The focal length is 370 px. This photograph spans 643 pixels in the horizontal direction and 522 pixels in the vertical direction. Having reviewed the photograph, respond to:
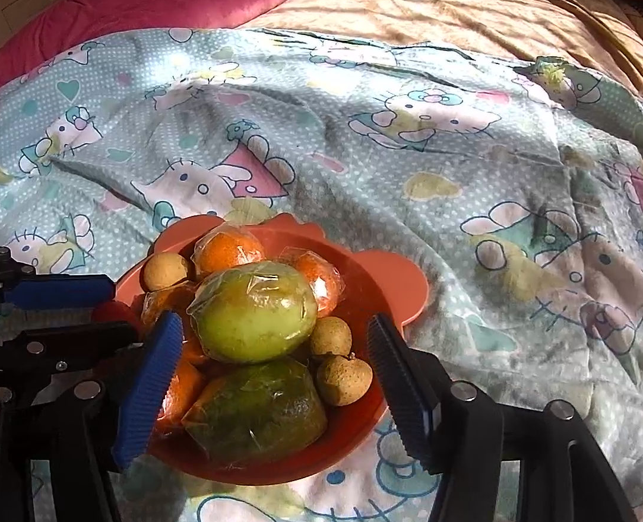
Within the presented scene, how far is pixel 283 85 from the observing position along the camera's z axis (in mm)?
320

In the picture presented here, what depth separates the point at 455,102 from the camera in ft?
0.940

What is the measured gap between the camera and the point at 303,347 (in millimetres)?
155

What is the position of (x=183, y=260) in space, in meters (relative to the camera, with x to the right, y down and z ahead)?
(-0.076, 0.000, 0.191)

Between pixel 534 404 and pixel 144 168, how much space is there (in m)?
0.294

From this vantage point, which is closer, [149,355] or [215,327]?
[149,355]

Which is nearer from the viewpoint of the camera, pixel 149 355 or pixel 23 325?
pixel 149 355

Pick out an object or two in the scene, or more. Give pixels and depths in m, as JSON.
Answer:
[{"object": "wrapped green fruit", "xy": [254, 314], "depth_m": 0.130}]

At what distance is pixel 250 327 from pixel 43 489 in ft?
0.523

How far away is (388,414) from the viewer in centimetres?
14.2

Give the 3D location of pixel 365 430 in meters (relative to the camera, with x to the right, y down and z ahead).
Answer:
(0.017, 0.062, 0.123)

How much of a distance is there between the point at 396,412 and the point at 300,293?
63 millimetres

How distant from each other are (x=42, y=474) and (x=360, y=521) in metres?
0.166

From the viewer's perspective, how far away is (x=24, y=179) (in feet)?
0.935

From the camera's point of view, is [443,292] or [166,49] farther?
[166,49]

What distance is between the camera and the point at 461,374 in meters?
0.142

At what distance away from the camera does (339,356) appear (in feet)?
0.481

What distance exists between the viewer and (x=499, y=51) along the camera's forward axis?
362 millimetres
